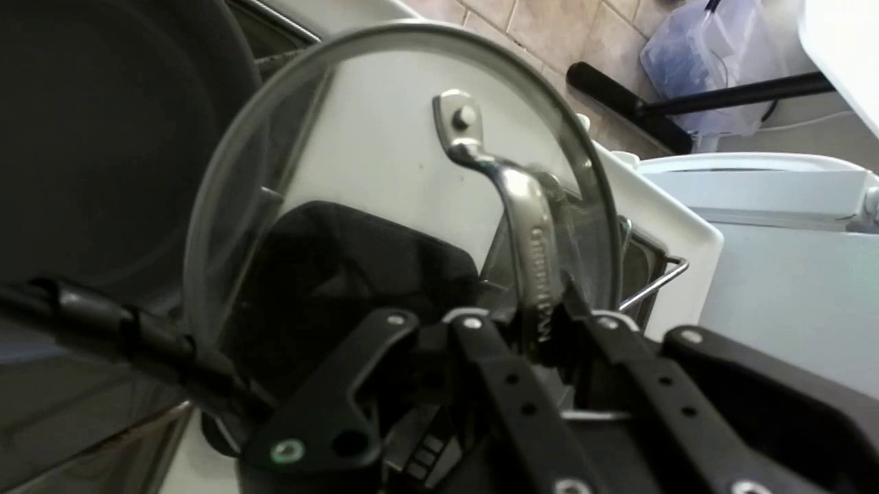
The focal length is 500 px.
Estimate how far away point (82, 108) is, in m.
0.265
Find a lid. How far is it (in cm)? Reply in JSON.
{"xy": [371, 230], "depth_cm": 35.1}
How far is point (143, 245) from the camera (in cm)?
28.8
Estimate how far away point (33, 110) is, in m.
0.255
